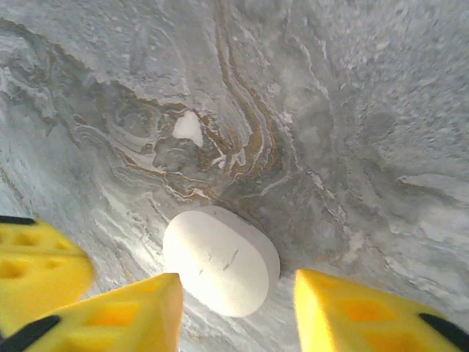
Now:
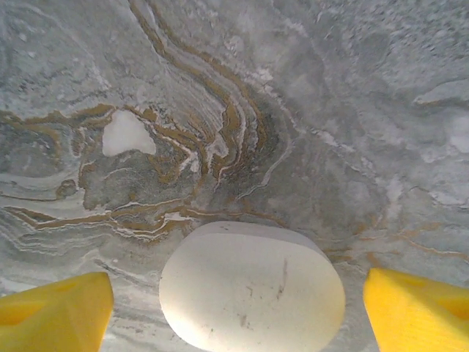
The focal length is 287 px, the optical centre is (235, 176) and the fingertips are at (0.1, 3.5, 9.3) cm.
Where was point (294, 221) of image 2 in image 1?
[273, 230]
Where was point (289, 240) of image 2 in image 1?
[248, 239]
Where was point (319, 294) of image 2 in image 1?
[249, 280]
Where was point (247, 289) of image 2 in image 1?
[208, 255]
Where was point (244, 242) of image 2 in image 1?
[218, 226]
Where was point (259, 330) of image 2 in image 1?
[206, 281]
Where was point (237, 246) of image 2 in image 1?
[213, 228]
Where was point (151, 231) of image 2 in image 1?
[183, 195]
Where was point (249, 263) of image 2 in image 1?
[215, 241]
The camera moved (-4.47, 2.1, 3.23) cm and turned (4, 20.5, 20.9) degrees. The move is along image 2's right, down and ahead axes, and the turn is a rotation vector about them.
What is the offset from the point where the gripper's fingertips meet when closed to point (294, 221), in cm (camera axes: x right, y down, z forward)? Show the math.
Same point in image 1: (273, 230)
Lens distortion: small
With the camera's turn undone = (273, 230) rotated by (-4, -20.5, -20.9) degrees = (192, 252)
Shift in x = 192 - 294 = -102 px
Pixels from centre = 192 - 235 = -43 px
Depth = (focal length × move right - pixels from centre × move ahead) / shift = (287 × (-4.47) - (-43) × 3.23) / (-102) = (-1282.89 - (-138.89)) / (-102) = -1144 / (-102) = 11.2 cm
Right of the camera = (x - centre x) × depth / focal length = (294 - 235) × 11.2 / 287 = 2.3 cm
Down from the camera = (y - centre y) × depth / focal length = (221 - 176) × 11.2 / 287 = 1.8 cm
Offset = (right, down, depth) - fingertips = (2.3, 1.8, 11.2) - (0.1, 3.5, 9.3) = (2.2, -1.7, 1.9) cm
Would the fingertips close on that exact spot? no
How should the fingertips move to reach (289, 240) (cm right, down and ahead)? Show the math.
Same point in image 1: (248, 239)
Lens distortion: small
With the camera's turn undone = (248, 239) rotated by (-4, -20.5, -20.9) degrees = (171, 273)
Shift in x = 171 - 289 = -118 px
Pixels from centre = 171 - 235 = -64 px
Depth = (focal length × move right - pixels from centre × move ahead) / shift = (287 × (-4.47) - (-64) × 3.23) / (-118) = (-1282.89 - (-206.72)) / (-118) = -1076.17 / (-118) = 9.1 cm
Right of the camera = (x - centre x) × depth / focal length = (289 - 235) × 9.1 / 287 = 1.7 cm
Down from the camera = (y - centre y) × depth / focal length = (240 - 176) × 9.1 / 287 = 2.0 cm
Offset = (right, down, depth) - fingertips = (1.7, 2.0, 9.1) - (0.1, 3.5, 9.3) = (1.6, -1.5, -0.2) cm
Would the fingertips close on that exact spot? maybe
